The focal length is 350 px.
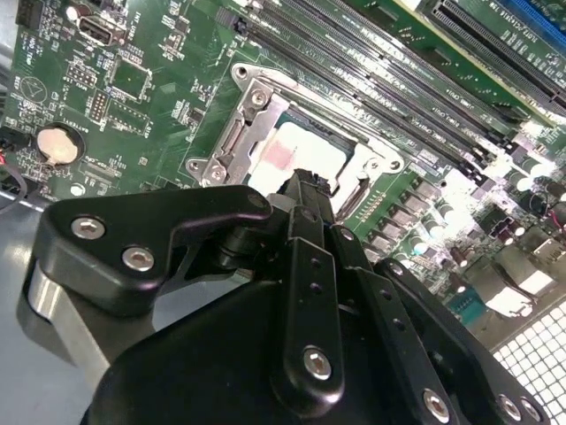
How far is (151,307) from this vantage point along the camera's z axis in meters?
0.072

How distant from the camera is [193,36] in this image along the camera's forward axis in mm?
159

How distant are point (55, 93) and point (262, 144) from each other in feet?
0.345

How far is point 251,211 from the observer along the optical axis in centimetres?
10.6

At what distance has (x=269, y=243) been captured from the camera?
11.3 cm

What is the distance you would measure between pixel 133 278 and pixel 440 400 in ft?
0.206

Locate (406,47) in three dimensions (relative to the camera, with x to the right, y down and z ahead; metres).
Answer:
(0.057, -0.074, 0.159)

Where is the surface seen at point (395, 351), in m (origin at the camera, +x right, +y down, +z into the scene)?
(0.024, 0.030, 0.074)

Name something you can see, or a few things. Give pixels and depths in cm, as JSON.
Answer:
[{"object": "cpu", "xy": [297, 151], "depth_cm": 17.9}]

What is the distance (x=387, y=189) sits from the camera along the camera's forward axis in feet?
0.654

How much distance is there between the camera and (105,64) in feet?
0.541

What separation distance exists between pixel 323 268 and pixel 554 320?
0.598 ft

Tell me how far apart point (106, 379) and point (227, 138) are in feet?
0.459

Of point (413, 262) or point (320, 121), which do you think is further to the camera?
point (413, 262)

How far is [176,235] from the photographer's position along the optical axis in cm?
8.3

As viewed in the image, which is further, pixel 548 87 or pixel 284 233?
pixel 548 87

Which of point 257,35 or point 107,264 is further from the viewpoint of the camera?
point 257,35

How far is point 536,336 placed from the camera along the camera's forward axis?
0.655 ft
